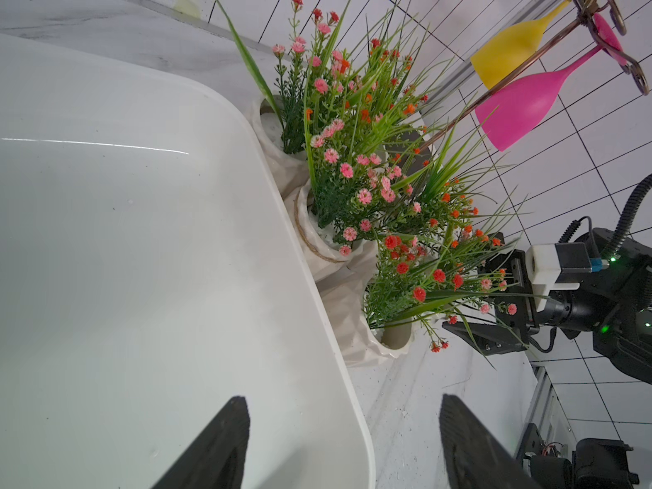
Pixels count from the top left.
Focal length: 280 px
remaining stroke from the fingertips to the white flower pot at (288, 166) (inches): 8.1
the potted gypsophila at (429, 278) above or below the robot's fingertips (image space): above
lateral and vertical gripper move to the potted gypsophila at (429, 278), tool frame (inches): right by 2.7, down by 1.0
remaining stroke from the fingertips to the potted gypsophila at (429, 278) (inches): 4.6
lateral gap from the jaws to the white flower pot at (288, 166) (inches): left by 1.8
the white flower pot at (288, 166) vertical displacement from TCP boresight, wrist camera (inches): up by 1.3
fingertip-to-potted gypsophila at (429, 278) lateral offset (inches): right by 2.7
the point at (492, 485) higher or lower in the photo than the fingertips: lower
